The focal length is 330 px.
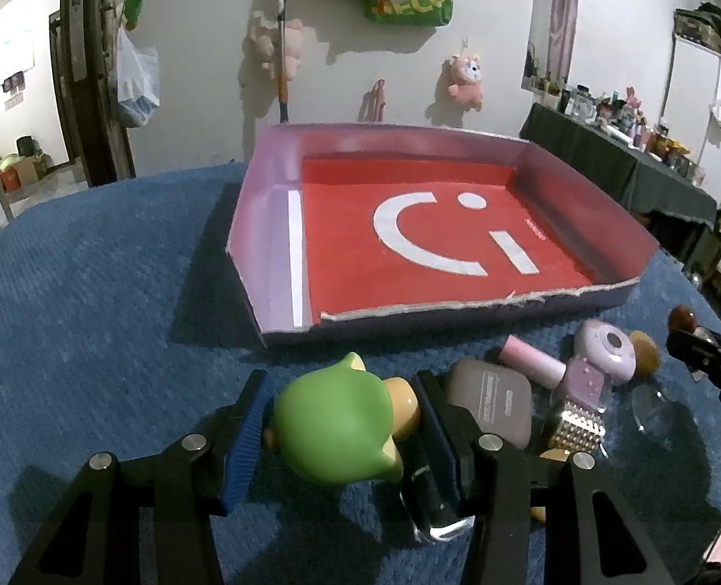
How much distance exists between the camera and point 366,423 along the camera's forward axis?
0.09 m

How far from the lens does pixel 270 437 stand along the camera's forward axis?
94mm

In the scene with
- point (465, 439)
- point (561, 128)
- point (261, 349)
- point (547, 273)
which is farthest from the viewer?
point (561, 128)

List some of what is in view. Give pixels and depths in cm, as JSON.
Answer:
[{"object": "green toy", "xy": [337, 431], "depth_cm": 8.7}]

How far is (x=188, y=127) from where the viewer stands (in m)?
1.10

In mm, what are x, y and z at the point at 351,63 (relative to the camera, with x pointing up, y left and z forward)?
(892, 23, 1064)

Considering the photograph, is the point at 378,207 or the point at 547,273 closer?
the point at 547,273

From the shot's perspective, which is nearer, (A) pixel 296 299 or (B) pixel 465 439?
(B) pixel 465 439

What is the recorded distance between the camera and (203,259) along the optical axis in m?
0.23

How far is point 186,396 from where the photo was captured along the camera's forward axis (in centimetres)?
15.0

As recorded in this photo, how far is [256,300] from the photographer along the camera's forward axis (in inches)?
6.75

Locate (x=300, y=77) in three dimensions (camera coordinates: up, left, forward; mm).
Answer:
(834, 220, 1068)

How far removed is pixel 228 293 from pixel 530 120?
1.66 m

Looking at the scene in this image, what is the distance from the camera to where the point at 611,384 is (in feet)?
0.50

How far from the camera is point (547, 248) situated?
0.929ft

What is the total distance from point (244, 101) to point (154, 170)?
0.51 meters

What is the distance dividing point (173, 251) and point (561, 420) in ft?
0.95

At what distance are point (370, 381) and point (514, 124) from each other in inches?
65.95
